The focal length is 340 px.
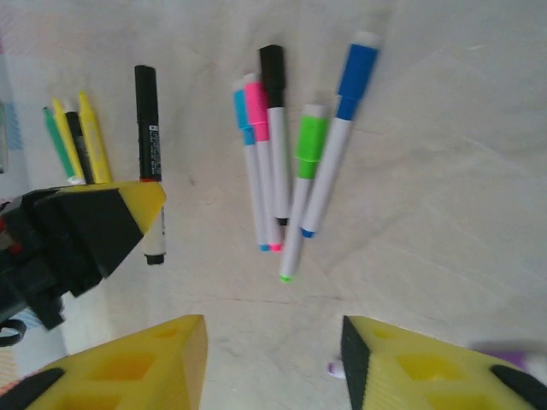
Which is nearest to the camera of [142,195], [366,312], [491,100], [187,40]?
[491,100]

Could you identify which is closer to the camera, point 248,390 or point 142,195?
point 142,195

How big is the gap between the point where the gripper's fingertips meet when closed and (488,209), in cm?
11.2

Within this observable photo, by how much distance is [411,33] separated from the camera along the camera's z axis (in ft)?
0.496

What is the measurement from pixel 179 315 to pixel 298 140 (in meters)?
0.234

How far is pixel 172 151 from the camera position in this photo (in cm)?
29.2

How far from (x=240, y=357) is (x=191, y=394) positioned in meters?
0.224

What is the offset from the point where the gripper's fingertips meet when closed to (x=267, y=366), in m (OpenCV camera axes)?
(-0.003, 0.090, 0.170)

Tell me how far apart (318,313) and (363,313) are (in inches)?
1.31

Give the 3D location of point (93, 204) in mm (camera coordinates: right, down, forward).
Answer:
(-106, -1, 201)

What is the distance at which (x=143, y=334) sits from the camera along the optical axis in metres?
0.077

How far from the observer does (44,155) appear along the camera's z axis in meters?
0.526

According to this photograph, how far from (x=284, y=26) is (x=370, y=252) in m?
0.139

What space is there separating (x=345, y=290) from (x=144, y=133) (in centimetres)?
17.3

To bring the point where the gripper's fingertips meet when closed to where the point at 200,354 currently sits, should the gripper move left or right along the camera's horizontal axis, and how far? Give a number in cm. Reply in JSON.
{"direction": "left", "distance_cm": 1.9}

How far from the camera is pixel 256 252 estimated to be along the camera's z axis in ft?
0.806

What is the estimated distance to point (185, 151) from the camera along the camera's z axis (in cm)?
28.0

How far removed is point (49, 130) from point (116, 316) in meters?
0.267

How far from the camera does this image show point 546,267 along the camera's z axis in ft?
0.443

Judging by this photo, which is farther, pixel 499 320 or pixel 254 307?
pixel 254 307

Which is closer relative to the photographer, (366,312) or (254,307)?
(366,312)

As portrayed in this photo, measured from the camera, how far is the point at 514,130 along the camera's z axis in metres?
0.133

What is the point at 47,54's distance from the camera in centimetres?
43.9

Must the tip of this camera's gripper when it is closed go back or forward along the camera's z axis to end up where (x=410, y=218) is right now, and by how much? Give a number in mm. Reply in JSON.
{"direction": "forward", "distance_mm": 75}

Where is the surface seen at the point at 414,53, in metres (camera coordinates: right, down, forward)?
(0.066, -0.070, 0.152)

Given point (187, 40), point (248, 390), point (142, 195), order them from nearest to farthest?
point (142, 195) → point (187, 40) → point (248, 390)

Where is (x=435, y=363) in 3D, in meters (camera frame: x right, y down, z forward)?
(0.034, 0.033, 0.069)
